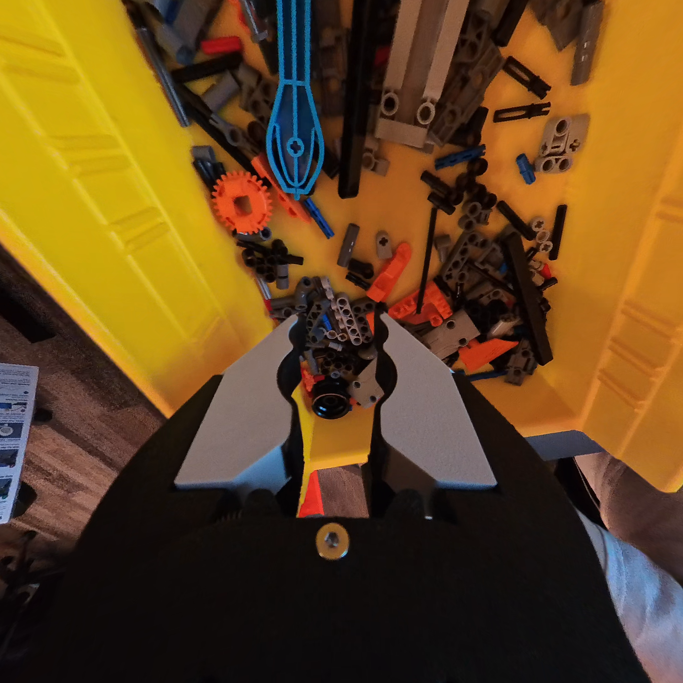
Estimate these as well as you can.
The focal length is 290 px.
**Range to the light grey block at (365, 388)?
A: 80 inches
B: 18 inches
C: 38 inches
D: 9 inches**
D: 9 inches

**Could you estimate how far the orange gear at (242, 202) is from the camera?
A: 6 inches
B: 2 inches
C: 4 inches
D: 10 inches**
A: 6 inches

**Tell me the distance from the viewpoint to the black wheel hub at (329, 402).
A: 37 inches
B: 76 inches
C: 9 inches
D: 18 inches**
C: 9 inches

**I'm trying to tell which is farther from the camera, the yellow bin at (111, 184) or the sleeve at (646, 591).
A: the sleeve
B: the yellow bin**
A: the sleeve

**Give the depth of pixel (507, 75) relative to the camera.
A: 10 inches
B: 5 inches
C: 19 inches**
B: 5 inches

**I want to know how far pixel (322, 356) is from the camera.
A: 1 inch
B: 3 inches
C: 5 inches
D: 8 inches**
D: 8 inches

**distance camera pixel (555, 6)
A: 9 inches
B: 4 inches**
B: 4 inches

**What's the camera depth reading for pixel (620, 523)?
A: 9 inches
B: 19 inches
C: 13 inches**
C: 13 inches

